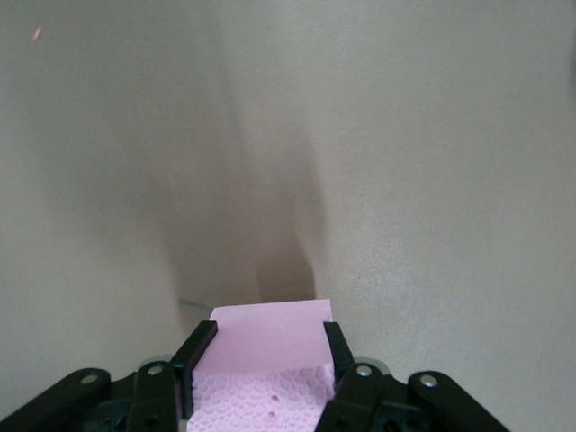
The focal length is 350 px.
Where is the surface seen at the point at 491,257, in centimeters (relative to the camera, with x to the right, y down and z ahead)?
(11.3, 2.1, 19.5)

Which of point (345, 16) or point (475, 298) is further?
point (475, 298)

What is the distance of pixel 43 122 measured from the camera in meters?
0.182

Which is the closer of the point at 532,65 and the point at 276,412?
the point at 276,412

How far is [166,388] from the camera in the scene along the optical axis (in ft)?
0.347

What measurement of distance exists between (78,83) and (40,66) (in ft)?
0.066

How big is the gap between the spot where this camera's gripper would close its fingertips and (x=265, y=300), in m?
0.040

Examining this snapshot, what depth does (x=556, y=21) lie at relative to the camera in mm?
172

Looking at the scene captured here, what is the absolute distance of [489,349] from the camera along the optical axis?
8.06 inches

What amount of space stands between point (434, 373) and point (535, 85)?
158 millimetres

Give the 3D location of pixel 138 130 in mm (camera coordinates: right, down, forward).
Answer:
(-80, -47, 183)

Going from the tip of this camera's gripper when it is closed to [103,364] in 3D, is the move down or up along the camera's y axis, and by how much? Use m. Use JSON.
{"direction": "down", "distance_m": 0.025}

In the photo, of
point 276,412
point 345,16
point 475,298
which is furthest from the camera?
point 475,298

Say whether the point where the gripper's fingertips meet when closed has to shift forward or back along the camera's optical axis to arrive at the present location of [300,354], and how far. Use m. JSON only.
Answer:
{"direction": "back", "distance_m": 0.037}

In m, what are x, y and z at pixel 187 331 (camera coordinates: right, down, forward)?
(-0.061, 0.066, 0.204)

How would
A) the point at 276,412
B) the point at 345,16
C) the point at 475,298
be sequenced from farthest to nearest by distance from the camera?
the point at 475,298 → the point at 345,16 → the point at 276,412

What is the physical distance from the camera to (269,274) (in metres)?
0.198

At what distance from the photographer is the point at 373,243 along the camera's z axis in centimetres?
19.4

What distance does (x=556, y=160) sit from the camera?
185 mm

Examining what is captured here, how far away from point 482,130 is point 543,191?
49 mm

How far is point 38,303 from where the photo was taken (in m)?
0.201

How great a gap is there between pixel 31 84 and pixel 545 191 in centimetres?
27.8

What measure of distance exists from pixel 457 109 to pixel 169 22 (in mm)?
153

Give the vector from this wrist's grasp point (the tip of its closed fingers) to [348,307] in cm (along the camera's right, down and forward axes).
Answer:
(4.4, -1.2, 3.7)

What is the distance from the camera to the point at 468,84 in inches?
7.00

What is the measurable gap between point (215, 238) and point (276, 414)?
0.101m
